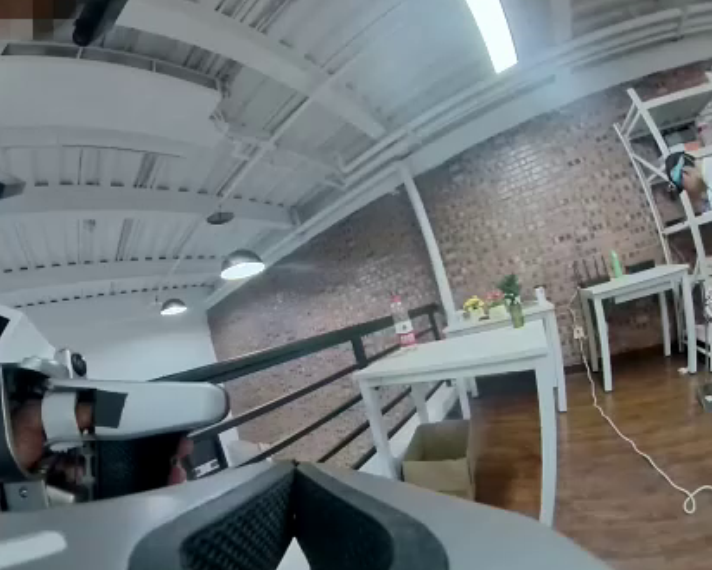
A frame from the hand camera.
Input: What depth would a depth sensor at the camera report for the point at x=254, y=128?
Output: 2.10 meters.
Input: Which one's further back, the point at x=495, y=296 or the point at x=334, y=123?
Output: The point at x=334, y=123, by depth.
Input: The point at x=377, y=225 is how far from the camera?
Output: Around 3.19 meters.
Input: Estimate how far from the lens the point at x=254, y=180 is.
Output: I'd say 2.81 meters.
